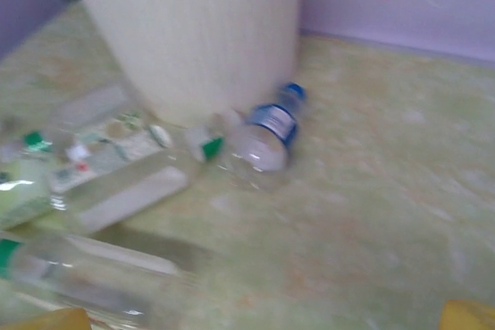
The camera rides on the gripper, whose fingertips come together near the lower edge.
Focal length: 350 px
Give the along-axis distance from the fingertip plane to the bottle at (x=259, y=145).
About 10in
